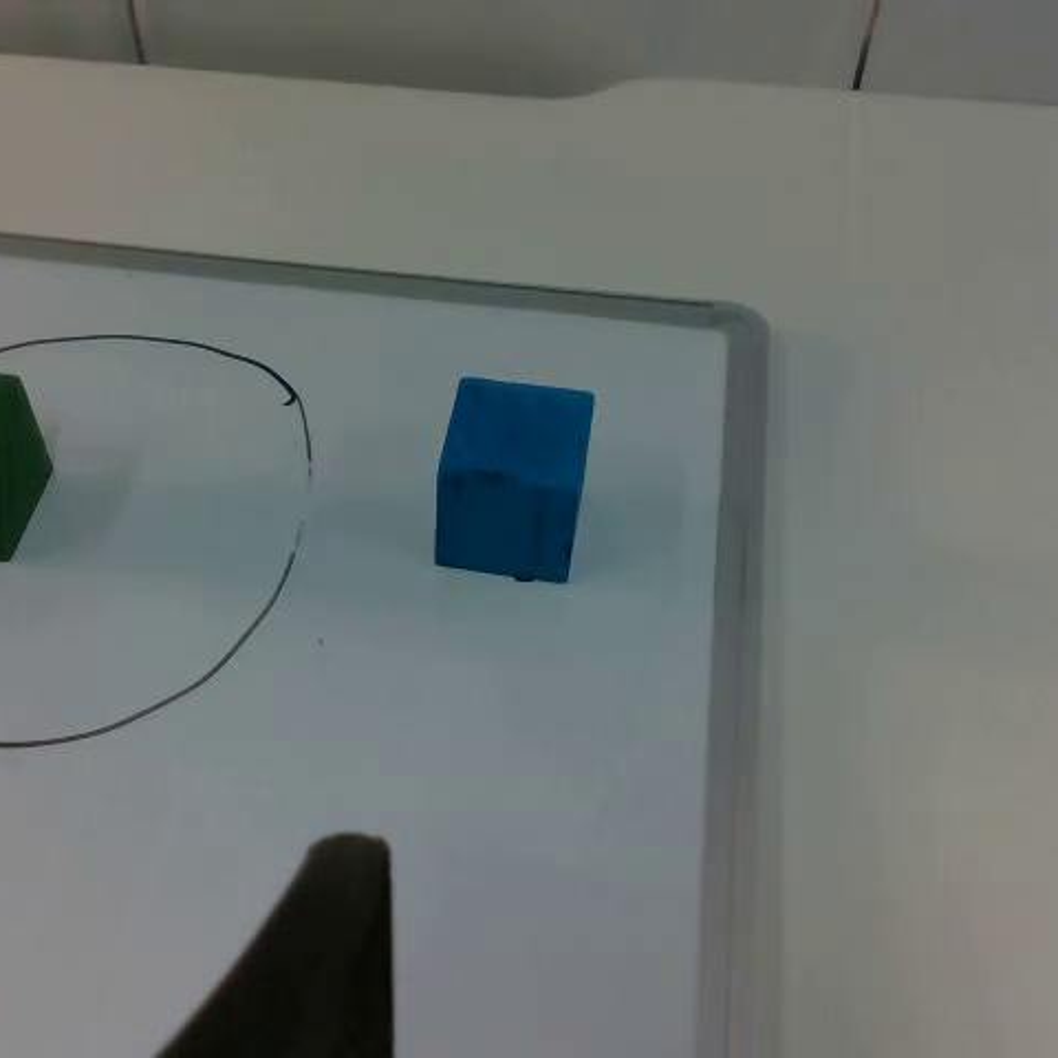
Before I do anything, I need to know how wide the blue cube is. In m, please. -> 0.050 meters
